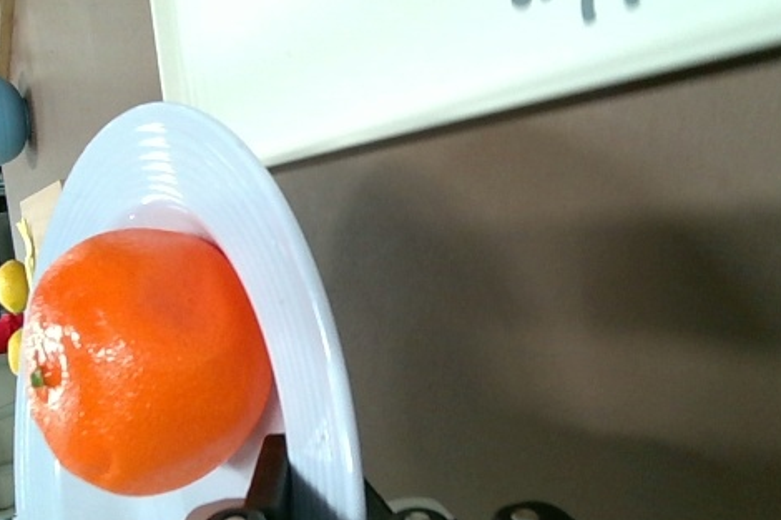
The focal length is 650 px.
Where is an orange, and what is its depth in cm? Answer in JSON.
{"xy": [145, 358], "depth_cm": 15.8}
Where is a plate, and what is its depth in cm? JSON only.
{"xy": [163, 166], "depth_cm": 18.7}
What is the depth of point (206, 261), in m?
0.178
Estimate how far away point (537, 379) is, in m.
0.198
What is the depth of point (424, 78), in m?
0.220
